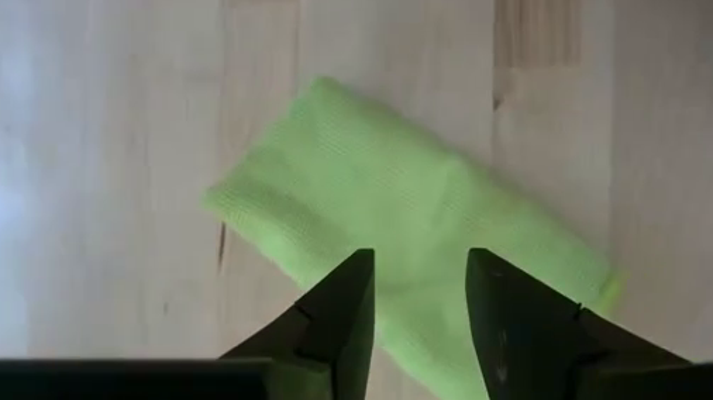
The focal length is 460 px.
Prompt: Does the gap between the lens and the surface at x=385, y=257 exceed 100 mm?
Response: Yes

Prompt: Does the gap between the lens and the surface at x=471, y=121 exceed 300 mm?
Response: No

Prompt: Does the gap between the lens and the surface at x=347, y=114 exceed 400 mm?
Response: No

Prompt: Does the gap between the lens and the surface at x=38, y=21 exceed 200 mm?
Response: Yes

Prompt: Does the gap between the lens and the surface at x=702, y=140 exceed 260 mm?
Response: No

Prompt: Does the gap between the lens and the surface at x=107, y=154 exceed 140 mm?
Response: Yes

